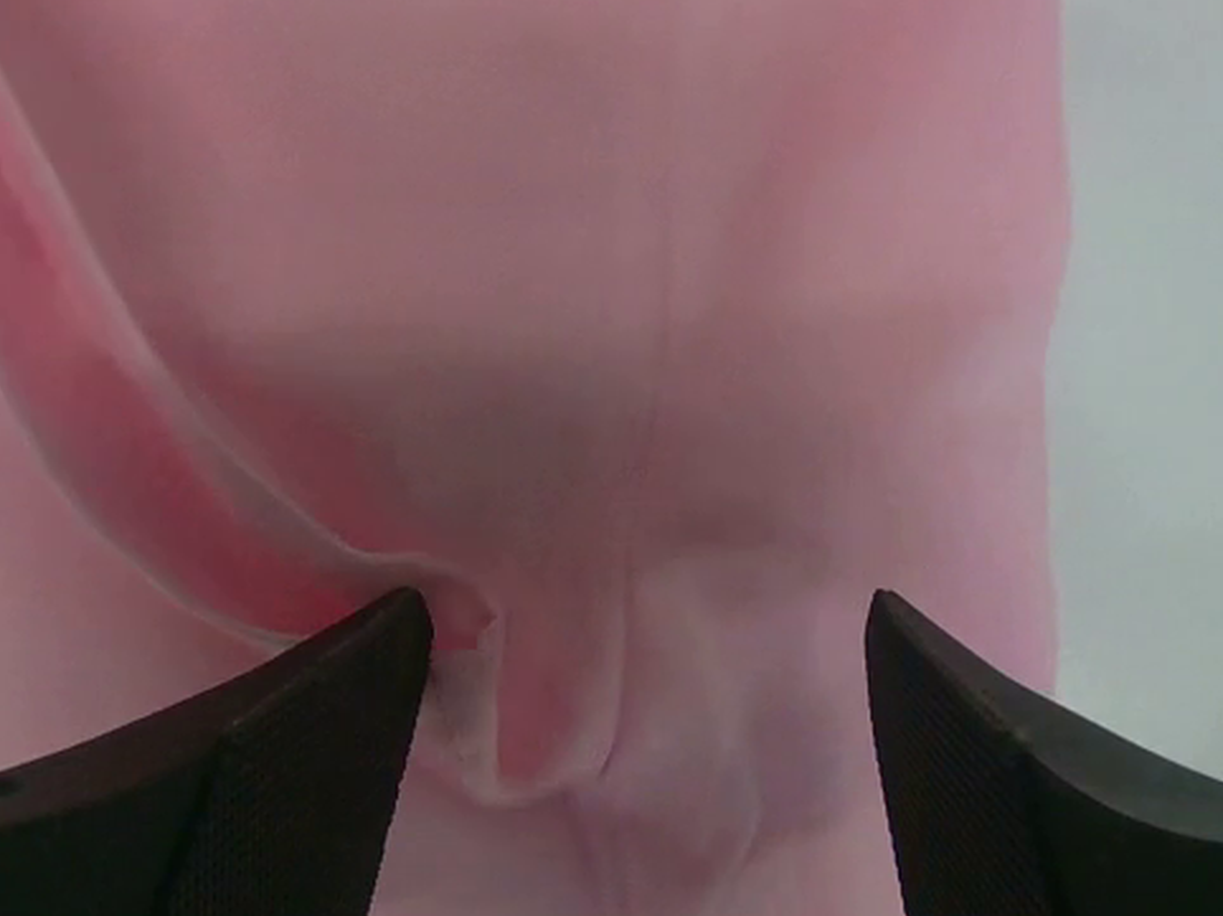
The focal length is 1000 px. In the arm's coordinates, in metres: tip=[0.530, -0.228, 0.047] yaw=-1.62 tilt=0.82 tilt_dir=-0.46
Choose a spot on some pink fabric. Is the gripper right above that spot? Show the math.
Pink fabric: at (554, 252)
Spot straight below the gripper: (598, 579)
Offset right in the picture ~ -0.007 m
Offset up in the picture ~ 0.054 m
Picture right, in the arm's axes = (cos(yaw), sin(yaw)) = (cos(-1.62), sin(-1.62)) = (-0.049, -0.999)
Picture up, in the arm's axes = (-sin(yaw), cos(yaw)) = (0.999, -0.049)
Move = offset right * picture right + offset up * picture up = -0.007 * (-0.049, -0.999) + 0.054 * (0.999, -0.049) = (0.054, 0.004) m
Goal = tip + move = (0.530, -0.228) + (0.054, 0.004) = (0.584, -0.224) m
Distance to move = sqrt(0.054**2 + 0.004**2) = 0.054 m
Lined up (within 0.02 m)? 0.054 >= 0.02, so no
